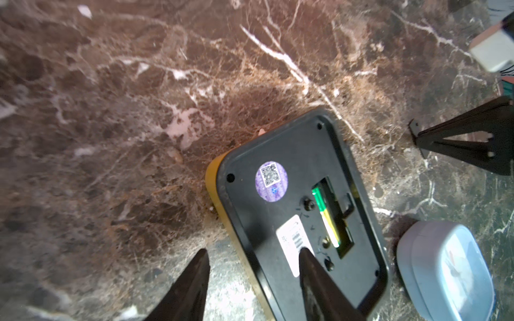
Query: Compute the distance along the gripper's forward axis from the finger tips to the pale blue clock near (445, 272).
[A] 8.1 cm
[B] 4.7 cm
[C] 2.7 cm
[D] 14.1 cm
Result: [B]
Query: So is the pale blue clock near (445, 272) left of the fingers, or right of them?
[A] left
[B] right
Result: [B]
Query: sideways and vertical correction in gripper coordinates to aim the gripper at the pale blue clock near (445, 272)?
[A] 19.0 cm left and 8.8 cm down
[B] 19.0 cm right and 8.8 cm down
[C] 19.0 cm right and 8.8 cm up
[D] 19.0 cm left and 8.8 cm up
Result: [B]
